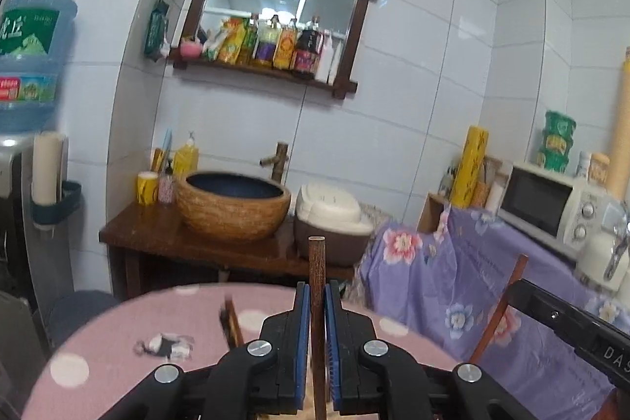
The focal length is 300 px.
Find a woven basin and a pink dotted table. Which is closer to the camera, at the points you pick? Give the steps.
Woven basin: pixel (233, 203), depth ≈ 80.0 cm
Pink dotted table: pixel (111, 355), depth ≈ 35.8 cm
Depths: 35.8 < 80.0
Closer to the camera: pink dotted table
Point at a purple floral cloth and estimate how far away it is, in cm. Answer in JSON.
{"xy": [454, 276], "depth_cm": 101.3}
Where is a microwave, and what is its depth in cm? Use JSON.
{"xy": [557, 203], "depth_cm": 78.1}
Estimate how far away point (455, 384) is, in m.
0.06
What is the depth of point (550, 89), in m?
0.91
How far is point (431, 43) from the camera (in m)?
1.16
